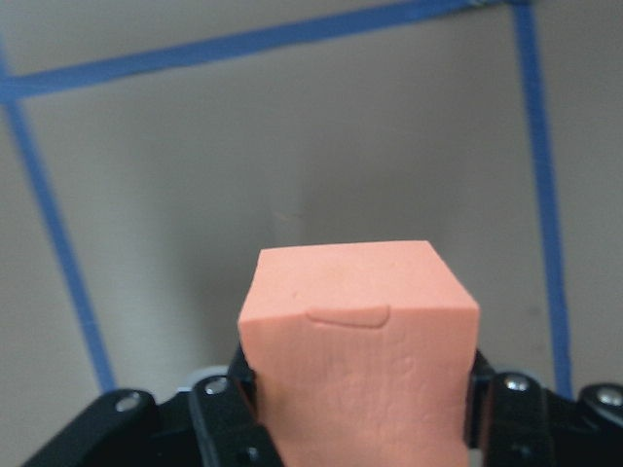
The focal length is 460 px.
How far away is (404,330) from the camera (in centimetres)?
11.6

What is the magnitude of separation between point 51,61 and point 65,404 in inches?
6.93

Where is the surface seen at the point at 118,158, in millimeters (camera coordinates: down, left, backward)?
(-36, 97, -219)

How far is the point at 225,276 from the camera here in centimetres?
23.0

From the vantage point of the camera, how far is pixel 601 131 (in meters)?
0.215

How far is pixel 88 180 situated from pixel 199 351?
102 millimetres

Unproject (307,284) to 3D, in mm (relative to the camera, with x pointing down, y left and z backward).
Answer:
(15, 4, -131)

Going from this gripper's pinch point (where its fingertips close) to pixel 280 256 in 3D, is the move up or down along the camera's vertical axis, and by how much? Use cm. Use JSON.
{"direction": "up", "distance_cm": 3.0}

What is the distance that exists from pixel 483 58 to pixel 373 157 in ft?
0.219

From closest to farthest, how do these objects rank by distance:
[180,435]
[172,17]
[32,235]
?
[180,435], [172,17], [32,235]

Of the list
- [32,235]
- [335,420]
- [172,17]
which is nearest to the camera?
[335,420]

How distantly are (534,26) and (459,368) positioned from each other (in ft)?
0.547

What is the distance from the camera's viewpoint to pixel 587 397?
0.104 m

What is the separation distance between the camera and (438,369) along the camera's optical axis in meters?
0.119

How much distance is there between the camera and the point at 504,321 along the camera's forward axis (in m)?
0.234

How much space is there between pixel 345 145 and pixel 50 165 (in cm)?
14.3

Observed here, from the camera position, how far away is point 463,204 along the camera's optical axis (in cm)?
22.2

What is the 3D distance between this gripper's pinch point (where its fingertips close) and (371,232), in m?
0.078

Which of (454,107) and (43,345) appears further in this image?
(43,345)

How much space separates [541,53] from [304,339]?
0.177 m

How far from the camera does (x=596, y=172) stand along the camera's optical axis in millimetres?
219

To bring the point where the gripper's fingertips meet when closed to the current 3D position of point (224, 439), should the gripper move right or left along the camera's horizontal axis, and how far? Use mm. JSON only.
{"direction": "left", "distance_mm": 29}

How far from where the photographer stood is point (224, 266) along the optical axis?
0.229 metres

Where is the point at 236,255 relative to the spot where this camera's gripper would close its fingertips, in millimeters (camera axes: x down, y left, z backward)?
(-27, 53, -69)

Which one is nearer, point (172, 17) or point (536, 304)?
point (172, 17)

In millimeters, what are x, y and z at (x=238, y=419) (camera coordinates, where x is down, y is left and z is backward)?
(38, 17, -93)

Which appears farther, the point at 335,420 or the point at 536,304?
the point at 536,304
